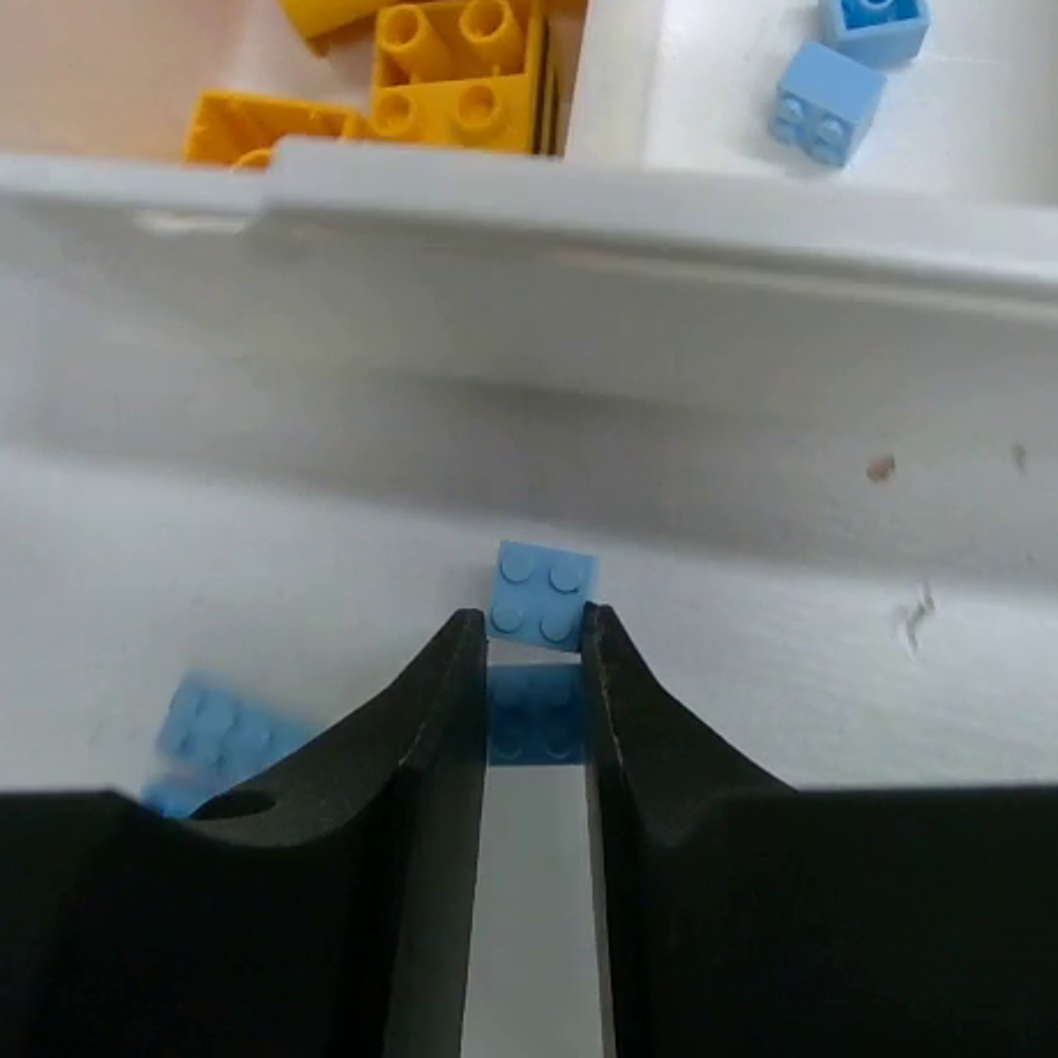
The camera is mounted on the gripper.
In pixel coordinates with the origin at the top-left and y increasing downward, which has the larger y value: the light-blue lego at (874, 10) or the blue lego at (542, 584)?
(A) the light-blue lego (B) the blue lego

B

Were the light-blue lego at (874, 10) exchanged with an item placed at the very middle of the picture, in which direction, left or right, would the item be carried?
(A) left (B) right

B

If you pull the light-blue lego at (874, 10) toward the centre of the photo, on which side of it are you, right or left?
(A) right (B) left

B

